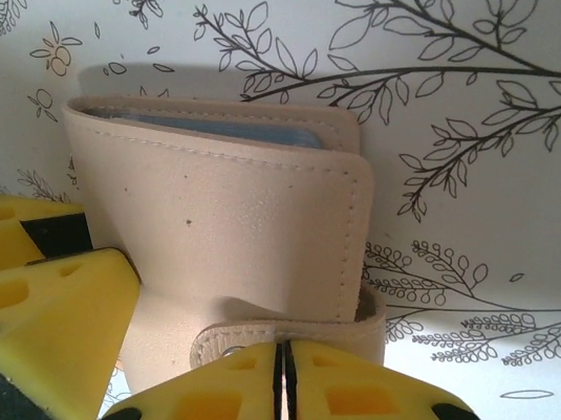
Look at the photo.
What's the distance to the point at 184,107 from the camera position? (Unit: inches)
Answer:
3.7in.
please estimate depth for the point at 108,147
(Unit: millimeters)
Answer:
91mm.
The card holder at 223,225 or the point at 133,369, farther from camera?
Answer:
The point at 133,369.
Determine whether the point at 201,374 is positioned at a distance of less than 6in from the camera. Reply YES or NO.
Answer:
YES.
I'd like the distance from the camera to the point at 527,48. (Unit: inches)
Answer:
2.6in.
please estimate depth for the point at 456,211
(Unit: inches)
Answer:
3.3in.
